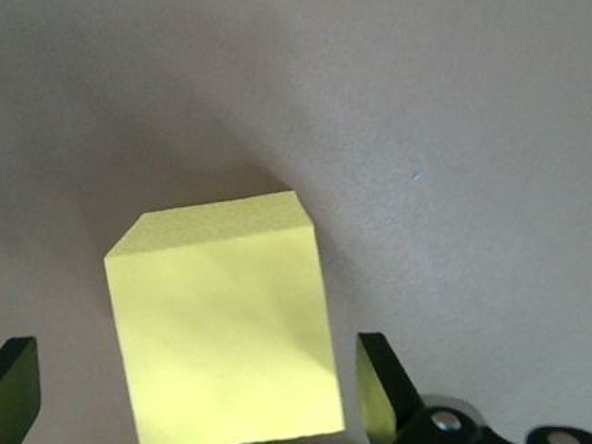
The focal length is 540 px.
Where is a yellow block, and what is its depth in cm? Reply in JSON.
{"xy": [216, 284], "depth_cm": 15.3}
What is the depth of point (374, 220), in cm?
20.8
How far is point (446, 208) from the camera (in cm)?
20.7
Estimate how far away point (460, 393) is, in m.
0.215
